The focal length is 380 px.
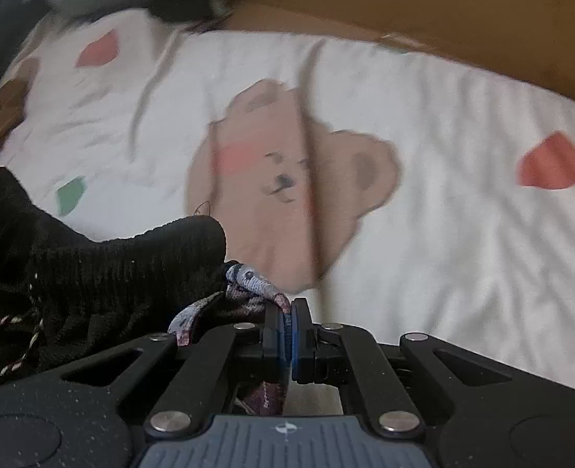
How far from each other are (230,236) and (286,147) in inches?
3.70

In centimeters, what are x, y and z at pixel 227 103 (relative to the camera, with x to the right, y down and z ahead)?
(-6.3, -13.4, 38.4)

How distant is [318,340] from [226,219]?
21.1cm

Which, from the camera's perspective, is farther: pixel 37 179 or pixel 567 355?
pixel 37 179

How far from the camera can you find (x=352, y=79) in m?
0.371

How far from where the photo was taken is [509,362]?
0.637ft

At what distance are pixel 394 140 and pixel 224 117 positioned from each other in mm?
169

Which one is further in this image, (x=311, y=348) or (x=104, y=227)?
(x=104, y=227)

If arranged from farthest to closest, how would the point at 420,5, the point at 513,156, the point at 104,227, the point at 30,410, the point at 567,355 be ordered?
1. the point at 420,5
2. the point at 104,227
3. the point at 513,156
4. the point at 567,355
5. the point at 30,410

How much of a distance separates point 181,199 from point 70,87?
0.315 metres

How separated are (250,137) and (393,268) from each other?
17.9 cm

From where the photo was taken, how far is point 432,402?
0.225 ft

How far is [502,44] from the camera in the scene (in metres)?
0.332

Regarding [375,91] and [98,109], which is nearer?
[375,91]

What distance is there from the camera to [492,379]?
0.070 meters

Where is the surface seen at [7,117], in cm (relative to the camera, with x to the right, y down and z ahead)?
(-43.2, -17.3, 46.3)

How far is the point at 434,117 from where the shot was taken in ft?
1.048

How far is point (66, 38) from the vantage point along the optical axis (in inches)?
19.62

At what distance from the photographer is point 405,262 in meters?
0.250

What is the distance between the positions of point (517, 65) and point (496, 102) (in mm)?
77

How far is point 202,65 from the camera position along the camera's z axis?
1.446 feet

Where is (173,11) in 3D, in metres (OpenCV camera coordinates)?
(-0.183, -0.353, 0.531)

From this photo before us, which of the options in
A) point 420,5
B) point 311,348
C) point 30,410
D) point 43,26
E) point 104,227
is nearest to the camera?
point 30,410
